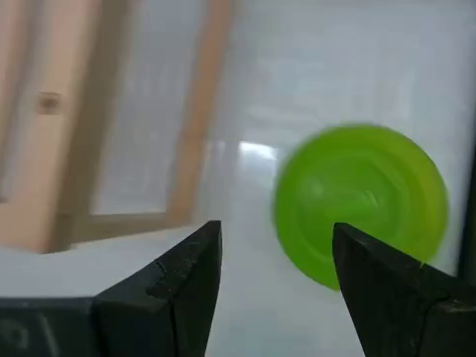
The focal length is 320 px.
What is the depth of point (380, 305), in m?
0.074
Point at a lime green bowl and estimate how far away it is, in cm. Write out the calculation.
Location: (362, 202)
Edge pixels: (276, 227), (440, 176)
Size in the image = sqrt((440 - 276)**2 + (227 - 176)**2) = 172 px
Real size ~ 13.7 cm
Depth = focal length * real size / size in the image = 320 * 13.7 / 172 = 25.5 cm
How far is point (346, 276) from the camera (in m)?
0.092
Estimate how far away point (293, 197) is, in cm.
26.9
